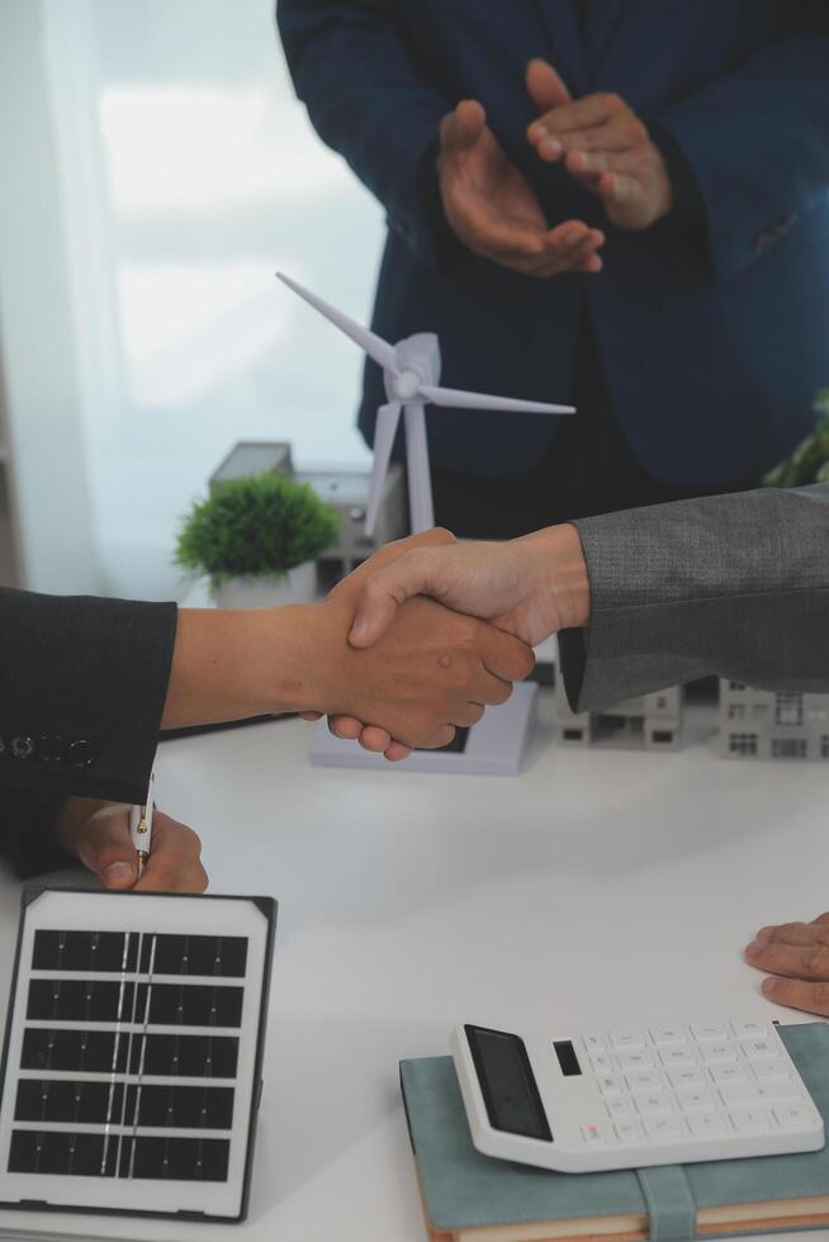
How far does the camera sit from the white plant pot (metres)? 1.59 metres
How far does the camera sit from the point at (263, 543) (metres)? 1.58 metres
How far does the camera sit from the calculator keypad (metres)? 1.13 metres
How far does the camera sit from the silver pen at pixel (142, 828) (metres)? 1.25 metres
How far does the camera sit from the white wind turbine model at pixel (411, 397) (metres)? 1.50 metres
How far does the camera sit from the point at (791, 123) (metres)? 1.69 metres
